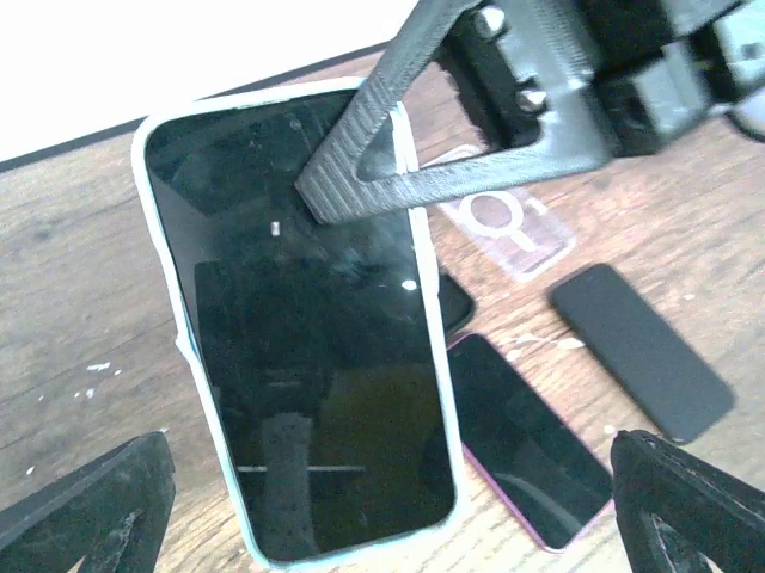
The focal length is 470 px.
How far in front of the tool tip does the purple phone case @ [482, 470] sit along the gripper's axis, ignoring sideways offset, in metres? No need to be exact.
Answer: about 0.16 metres
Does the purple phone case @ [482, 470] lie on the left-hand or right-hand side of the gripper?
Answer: right
